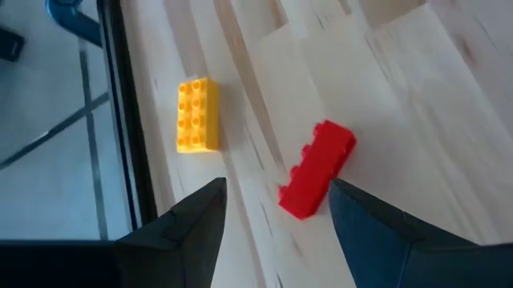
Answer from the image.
[INFO] the yellow block located at (197, 114) aperture needed (millimetres): 36
[INFO] the yellow block located at (197, 114) estimated length (millimetres): 64
[INFO] closer one (the red block located at (317, 167), the yellow block located at (197, 114)): red block
